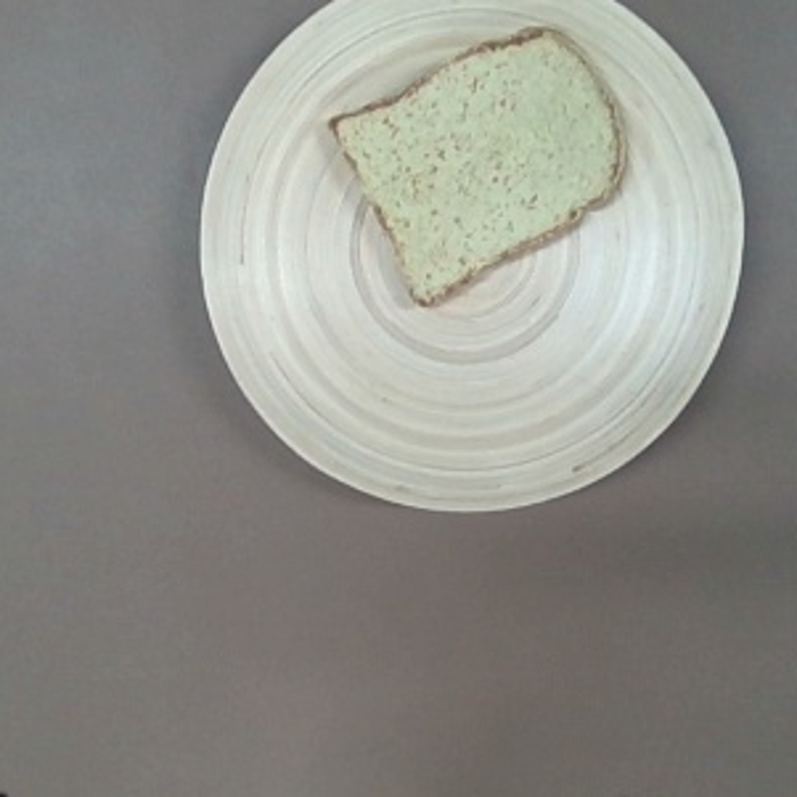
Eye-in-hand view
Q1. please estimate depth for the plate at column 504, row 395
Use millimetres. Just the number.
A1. 611

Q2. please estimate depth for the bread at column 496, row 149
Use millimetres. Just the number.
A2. 566

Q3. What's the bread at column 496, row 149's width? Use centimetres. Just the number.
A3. 14.1

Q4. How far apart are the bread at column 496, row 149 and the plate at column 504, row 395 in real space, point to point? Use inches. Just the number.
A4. 5.5

